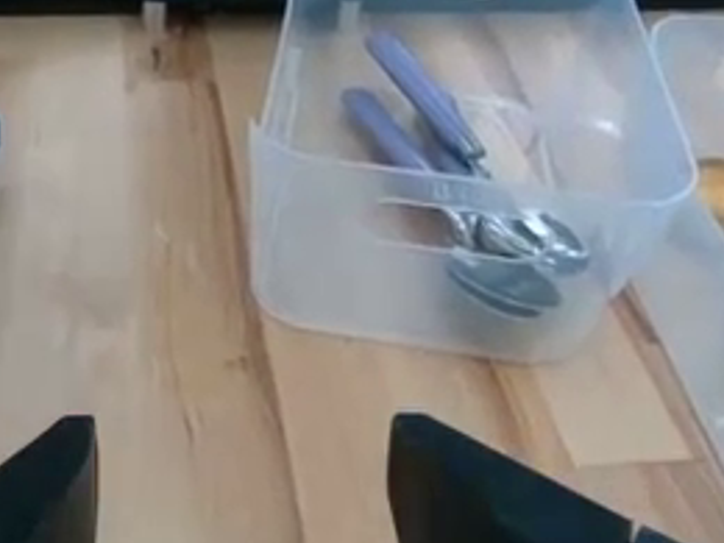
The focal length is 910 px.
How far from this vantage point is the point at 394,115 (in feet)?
1.45

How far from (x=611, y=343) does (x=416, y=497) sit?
0.28 metres

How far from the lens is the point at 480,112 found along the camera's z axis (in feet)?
1.52

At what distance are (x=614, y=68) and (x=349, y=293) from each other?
169 millimetres

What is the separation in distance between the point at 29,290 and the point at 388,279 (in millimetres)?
135

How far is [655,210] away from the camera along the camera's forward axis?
301 mm

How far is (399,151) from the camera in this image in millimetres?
412

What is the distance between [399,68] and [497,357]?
16.1cm

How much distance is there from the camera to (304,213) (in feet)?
0.98

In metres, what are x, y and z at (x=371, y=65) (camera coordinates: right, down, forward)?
(0.003, -0.104, 0.470)

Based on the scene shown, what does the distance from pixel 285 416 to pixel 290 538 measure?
1.84 inches

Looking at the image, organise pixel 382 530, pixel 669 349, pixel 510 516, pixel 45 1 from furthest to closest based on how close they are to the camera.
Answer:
pixel 45 1 > pixel 669 349 > pixel 382 530 > pixel 510 516

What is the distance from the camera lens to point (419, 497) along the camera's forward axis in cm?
9.9

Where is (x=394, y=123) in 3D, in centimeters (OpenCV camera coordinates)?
(1.3, -6.7, 42.5)

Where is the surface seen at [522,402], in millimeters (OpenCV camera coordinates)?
(54, 46, 332)

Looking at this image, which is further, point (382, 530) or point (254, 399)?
point (254, 399)

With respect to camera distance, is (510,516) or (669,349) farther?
(669,349)

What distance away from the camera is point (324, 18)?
0.48 m

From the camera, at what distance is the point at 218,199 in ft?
1.27

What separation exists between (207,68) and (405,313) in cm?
20.0

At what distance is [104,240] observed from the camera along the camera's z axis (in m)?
0.35

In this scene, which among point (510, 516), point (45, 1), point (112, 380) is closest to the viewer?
point (510, 516)

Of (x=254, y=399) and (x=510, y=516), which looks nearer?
(x=510, y=516)
